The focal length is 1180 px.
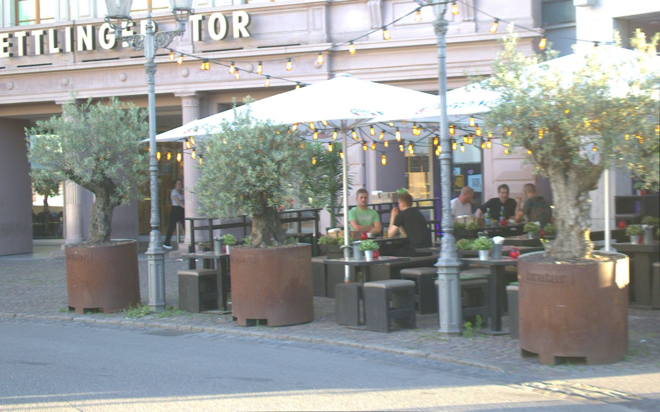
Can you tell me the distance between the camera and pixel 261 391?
29.3ft

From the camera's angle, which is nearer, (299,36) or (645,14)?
(645,14)

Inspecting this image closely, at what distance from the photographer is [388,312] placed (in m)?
12.5

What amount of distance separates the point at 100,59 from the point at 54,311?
33.6 feet

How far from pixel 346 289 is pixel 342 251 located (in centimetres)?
54

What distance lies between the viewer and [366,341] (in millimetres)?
11838

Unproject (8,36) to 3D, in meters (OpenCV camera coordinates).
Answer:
(-6.87, -3.53, 25.35)

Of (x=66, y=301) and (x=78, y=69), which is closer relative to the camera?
(x=66, y=301)

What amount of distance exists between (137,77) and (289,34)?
138 inches

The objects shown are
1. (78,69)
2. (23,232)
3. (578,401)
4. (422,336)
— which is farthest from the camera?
(23,232)

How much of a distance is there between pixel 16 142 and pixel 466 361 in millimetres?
18451

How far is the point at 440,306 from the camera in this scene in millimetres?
14097

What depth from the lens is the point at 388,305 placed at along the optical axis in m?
12.5

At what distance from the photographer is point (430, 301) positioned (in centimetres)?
1398

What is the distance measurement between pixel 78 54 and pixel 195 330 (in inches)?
488

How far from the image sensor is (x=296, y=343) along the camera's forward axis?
12.3 metres

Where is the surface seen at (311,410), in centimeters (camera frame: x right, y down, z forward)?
(-11, 142, 806)

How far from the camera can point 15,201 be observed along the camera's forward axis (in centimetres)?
2663

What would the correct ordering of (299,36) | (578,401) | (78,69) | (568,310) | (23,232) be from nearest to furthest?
(578,401) → (568,310) → (299,36) → (78,69) → (23,232)

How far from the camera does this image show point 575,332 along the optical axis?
10.0m

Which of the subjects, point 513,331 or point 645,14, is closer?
point 513,331

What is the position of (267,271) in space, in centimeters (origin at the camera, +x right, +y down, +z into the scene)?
(-68, 78, 1333)

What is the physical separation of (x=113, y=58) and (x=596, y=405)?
18.4 meters
